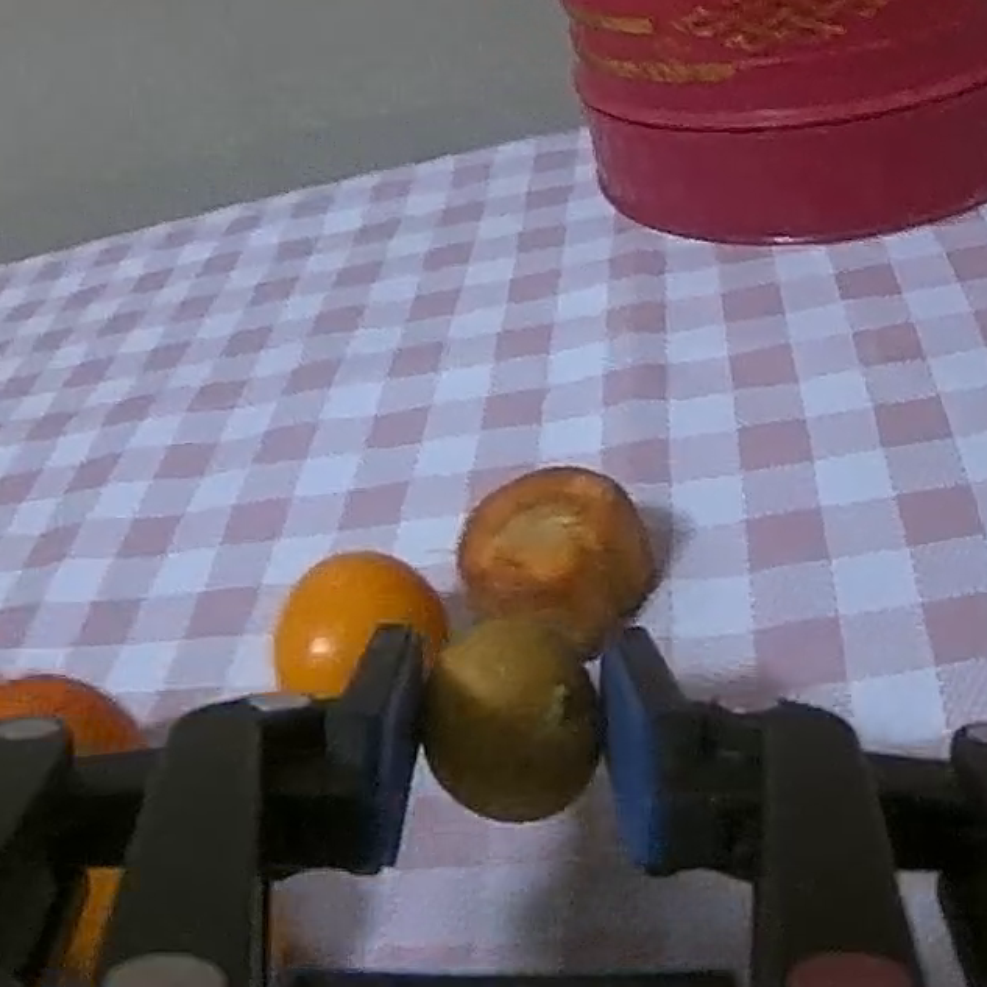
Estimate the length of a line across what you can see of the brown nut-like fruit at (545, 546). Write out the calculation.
True span ≈ 3.4 cm
Opposite edges: (470, 517), (651, 588)
Apparent span = √((651 − 470)² + (588 − 517)²) = 194 px
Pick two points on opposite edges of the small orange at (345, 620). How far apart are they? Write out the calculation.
True span ≈ 2.9 cm
Opposite edges: (273, 651), (430, 585)
Apparent span = √((430 − 273)² + (651 − 585)²) = 170 px
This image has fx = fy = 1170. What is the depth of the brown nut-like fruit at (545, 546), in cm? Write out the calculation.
Depth = focal length × true span / apparent span = 1170 × 3.4 / 194 = 20.5 cm
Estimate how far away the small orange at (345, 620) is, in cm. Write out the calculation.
Depth = focal length × true span / apparent span = 1170 × 2.9 / 170 = 20.0 cm
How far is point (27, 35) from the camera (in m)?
0.450
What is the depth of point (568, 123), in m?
0.442
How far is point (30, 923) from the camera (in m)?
0.071
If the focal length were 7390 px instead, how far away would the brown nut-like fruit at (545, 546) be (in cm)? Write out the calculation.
Depth = focal length × true span / apparent span = 7390 × 3.4 / 194 = 129.5 cm
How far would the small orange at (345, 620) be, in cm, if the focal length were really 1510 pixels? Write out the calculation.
Depth = focal length × true span / apparent span = 1510 × 2.9 / 170 = 25.8 cm
